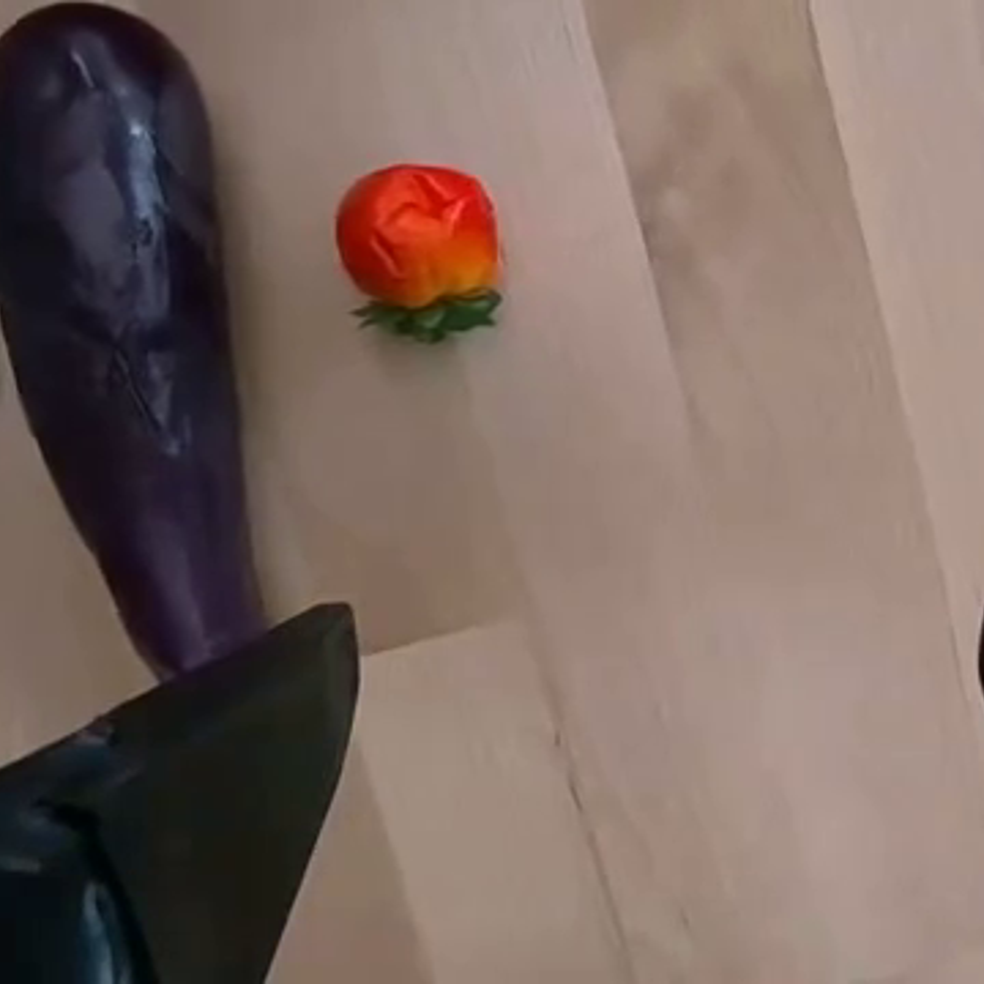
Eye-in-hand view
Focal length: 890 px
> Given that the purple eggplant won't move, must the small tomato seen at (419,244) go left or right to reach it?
Left.
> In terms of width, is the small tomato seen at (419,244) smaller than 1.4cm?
No.
